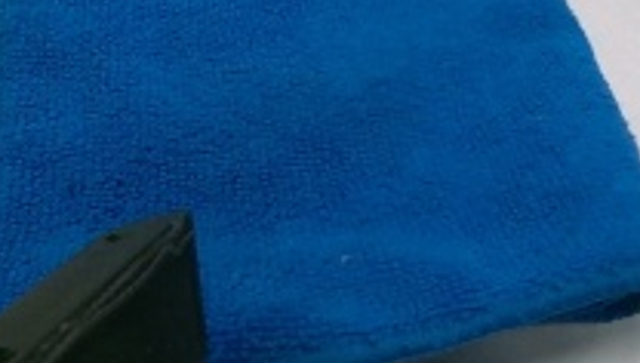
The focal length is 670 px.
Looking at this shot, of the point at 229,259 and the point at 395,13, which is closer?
the point at 229,259

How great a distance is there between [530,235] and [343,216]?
4.2 cm

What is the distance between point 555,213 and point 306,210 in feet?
0.183

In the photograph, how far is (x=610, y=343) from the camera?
13.7 centimetres

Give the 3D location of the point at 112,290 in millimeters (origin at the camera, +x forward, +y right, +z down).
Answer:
(78, -22, 12)

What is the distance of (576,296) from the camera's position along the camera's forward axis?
127 mm

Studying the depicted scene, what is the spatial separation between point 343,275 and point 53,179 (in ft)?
0.219

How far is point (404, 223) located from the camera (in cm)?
14.8

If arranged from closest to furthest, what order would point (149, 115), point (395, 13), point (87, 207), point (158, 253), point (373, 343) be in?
point (158, 253), point (373, 343), point (87, 207), point (149, 115), point (395, 13)

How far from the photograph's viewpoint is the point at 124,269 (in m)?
0.082

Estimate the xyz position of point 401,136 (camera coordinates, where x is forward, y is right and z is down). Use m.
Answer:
(0.163, 0.020, -0.011)

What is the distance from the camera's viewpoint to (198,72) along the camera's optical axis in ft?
0.578

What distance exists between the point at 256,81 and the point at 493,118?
0.198 ft

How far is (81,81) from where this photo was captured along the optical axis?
17.3cm

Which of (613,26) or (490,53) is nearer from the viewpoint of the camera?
(490,53)

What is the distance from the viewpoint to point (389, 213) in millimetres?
150

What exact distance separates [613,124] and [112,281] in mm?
126

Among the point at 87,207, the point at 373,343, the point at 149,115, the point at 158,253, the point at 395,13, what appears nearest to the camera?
the point at 158,253

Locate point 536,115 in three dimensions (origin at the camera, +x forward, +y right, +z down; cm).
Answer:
(16.2, 5.4, -1.7)

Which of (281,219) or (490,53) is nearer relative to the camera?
(281,219)

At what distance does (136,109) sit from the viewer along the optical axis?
0.551ft

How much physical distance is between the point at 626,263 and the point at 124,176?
0.110 meters

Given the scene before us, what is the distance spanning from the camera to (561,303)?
0.417ft
